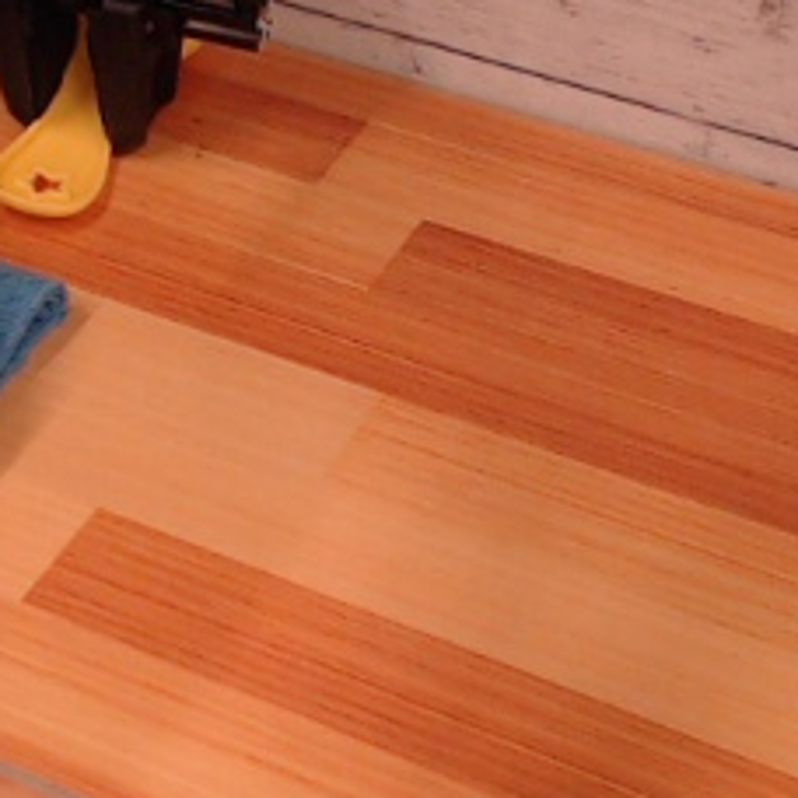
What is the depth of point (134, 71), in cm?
54.1
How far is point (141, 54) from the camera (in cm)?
53.6
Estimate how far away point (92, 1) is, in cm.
54.2
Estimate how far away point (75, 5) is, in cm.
54.5
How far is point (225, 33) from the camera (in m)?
0.534
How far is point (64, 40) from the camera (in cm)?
57.7
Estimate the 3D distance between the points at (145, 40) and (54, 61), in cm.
5.1
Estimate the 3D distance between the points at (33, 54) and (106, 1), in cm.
3.7
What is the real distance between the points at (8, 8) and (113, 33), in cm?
2.9
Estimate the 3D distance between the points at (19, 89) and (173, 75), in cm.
4.1
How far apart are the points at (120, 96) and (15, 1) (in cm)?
3.5
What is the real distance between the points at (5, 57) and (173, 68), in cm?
4.5
